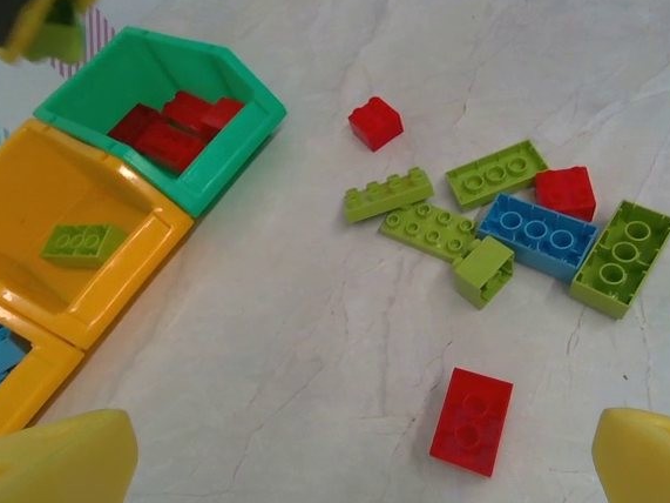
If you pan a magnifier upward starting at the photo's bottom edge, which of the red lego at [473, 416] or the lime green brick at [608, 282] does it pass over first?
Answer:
The red lego
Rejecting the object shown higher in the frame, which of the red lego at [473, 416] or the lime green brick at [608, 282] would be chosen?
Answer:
The red lego
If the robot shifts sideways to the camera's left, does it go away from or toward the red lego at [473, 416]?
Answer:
Away from
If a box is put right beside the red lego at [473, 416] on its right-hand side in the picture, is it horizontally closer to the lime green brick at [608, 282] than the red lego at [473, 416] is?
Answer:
Yes
